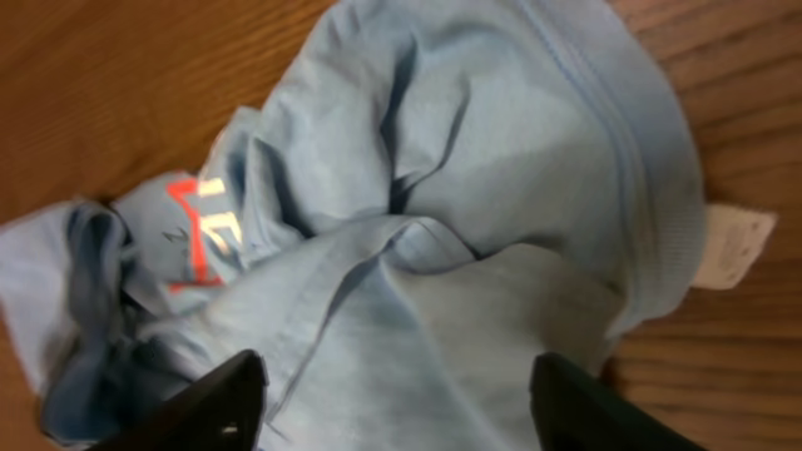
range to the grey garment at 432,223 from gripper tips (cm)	7
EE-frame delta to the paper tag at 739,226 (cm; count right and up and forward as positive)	(11, 2, 5)
